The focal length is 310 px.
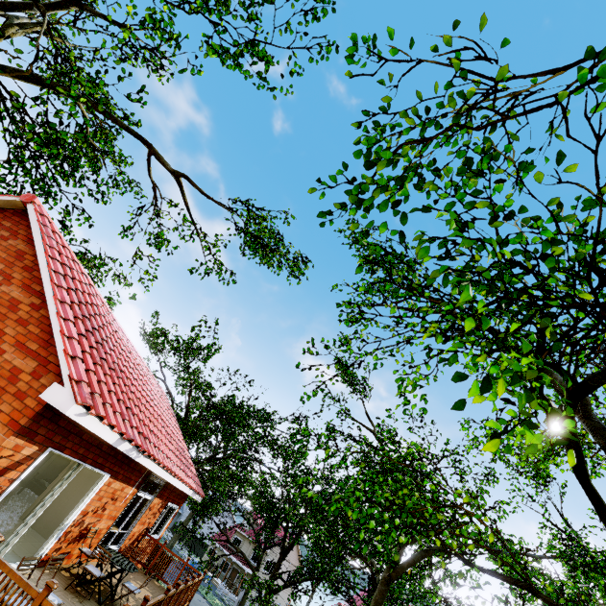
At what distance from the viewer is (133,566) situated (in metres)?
8.34

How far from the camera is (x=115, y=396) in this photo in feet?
24.9

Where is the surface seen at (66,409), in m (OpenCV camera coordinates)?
(-3.93, 1.77, 5.14)

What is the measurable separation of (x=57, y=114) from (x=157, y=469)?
30.8 feet

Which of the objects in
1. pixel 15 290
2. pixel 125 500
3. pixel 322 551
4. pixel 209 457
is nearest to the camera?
pixel 15 290

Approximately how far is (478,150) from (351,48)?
236 cm

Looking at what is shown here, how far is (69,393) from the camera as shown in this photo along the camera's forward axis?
17.4 feet

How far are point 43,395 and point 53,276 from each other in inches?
114

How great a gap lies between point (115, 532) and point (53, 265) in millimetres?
9666

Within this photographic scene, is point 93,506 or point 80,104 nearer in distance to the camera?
point 93,506

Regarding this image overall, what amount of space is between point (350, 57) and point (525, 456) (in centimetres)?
1016

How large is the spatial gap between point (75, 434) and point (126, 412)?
3.90ft

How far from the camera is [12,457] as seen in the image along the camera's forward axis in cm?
528

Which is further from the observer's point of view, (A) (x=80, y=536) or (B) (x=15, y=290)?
(A) (x=80, y=536)

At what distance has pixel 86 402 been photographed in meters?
5.37

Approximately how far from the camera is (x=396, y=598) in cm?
1867

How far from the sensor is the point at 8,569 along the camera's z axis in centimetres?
424

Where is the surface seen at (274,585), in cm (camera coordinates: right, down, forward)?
(-172, 1697, 1848)

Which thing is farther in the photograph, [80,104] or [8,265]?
[80,104]

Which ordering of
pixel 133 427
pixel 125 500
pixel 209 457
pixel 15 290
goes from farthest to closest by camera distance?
1. pixel 209 457
2. pixel 125 500
3. pixel 133 427
4. pixel 15 290

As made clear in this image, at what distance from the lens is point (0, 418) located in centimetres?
524

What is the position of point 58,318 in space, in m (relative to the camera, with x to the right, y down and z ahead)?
(-4.89, 0.30, 6.16)

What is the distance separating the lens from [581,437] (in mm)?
7172
